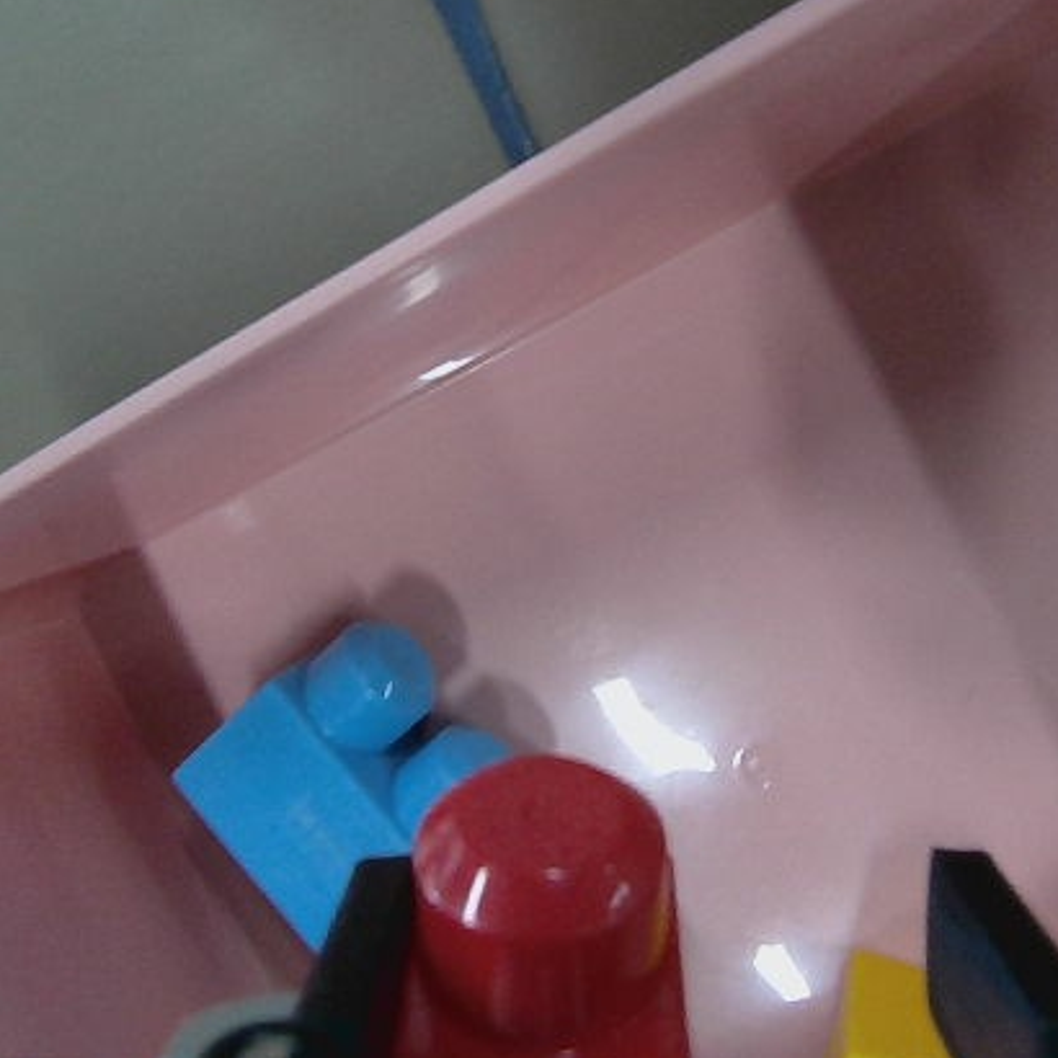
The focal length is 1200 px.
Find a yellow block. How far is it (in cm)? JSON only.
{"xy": [894, 1054], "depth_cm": 25.6}
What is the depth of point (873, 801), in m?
0.273
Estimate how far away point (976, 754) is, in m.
0.266
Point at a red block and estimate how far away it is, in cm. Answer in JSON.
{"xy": [543, 984], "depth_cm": 12.8}
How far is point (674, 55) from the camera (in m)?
0.259
